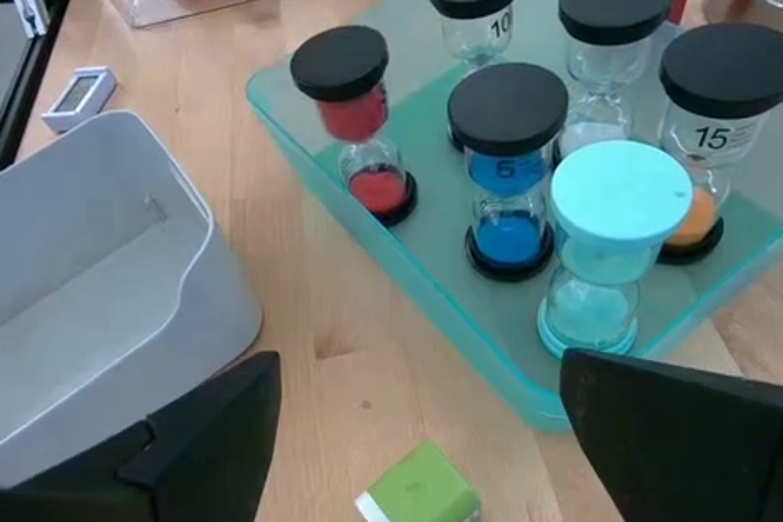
Work out how far the gripper fingertips are from the green block at [413, 506]. Use mm. Leave out the unit.

113

